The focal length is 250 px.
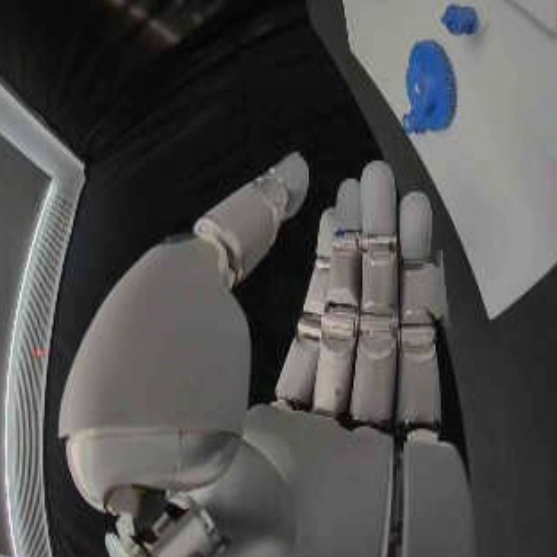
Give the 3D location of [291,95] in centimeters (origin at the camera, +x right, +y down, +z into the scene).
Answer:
(6.1, -59.0, 86.8)

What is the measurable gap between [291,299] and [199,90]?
1067mm

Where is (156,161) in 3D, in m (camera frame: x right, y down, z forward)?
(-0.621, -0.480, 1.079)

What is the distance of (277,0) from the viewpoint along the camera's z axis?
85.9 centimetres

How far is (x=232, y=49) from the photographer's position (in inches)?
40.89

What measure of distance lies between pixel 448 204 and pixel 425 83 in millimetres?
94

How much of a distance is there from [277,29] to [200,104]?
513 mm

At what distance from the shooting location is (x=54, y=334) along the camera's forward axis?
1.105m

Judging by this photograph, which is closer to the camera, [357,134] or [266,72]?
[357,134]

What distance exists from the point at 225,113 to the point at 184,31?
0.488 meters

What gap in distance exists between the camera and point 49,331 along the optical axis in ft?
3.449

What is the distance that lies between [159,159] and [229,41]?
632 mm

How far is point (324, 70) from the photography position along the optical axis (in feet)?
2.776

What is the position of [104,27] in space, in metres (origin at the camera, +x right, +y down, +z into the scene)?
(-0.860, -1.017, 0.755)

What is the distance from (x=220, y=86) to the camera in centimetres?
104.4

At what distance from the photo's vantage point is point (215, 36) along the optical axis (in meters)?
0.995

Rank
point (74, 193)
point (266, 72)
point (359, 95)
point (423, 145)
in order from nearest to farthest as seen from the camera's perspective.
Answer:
point (423, 145)
point (359, 95)
point (266, 72)
point (74, 193)

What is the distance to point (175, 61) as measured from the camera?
41.72 inches

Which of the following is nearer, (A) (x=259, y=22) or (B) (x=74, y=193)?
(A) (x=259, y=22)

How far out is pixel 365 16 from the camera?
225mm

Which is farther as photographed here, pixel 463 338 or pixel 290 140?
pixel 290 140

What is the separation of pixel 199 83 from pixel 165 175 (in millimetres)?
502

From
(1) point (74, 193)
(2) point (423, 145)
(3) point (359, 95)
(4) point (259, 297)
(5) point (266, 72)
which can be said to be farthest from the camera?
(1) point (74, 193)
